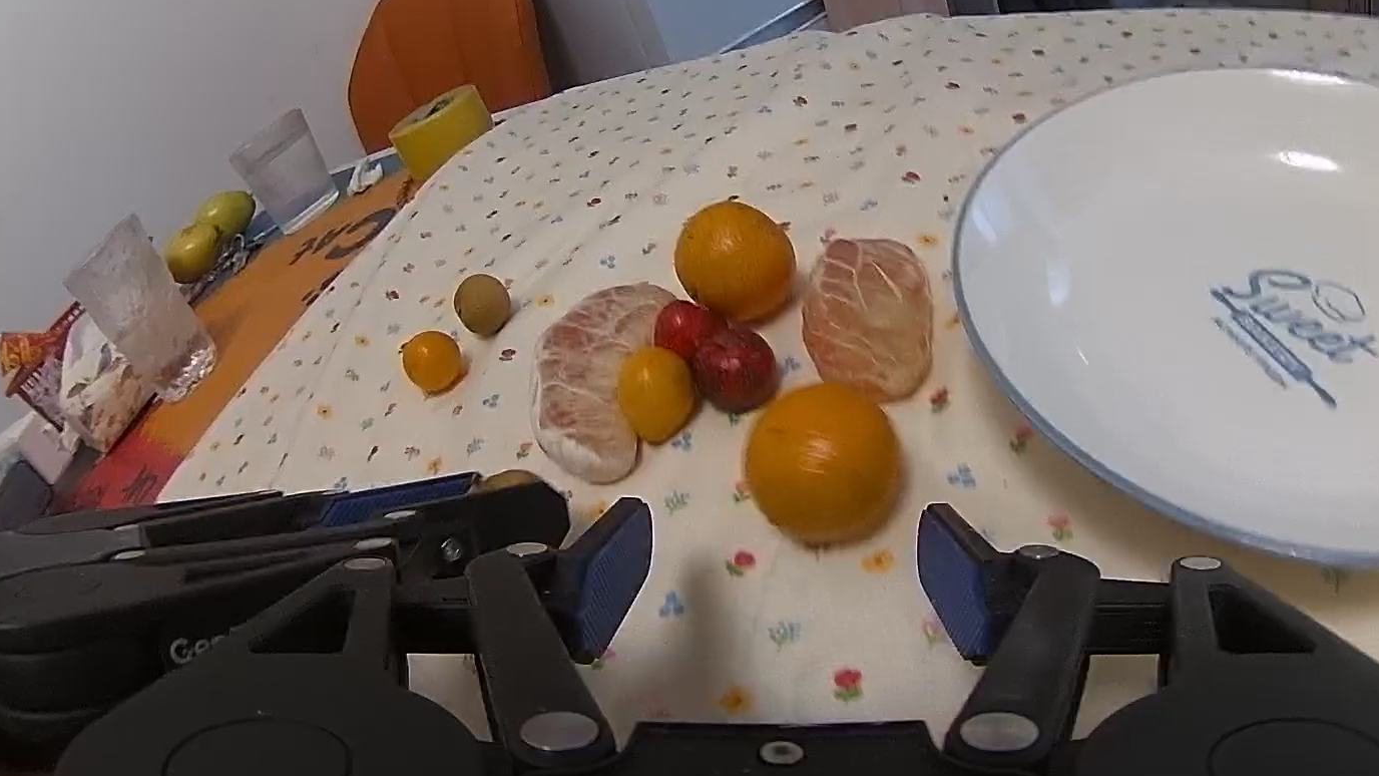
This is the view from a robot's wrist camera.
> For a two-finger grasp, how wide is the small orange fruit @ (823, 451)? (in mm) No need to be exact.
Roughly 38 mm
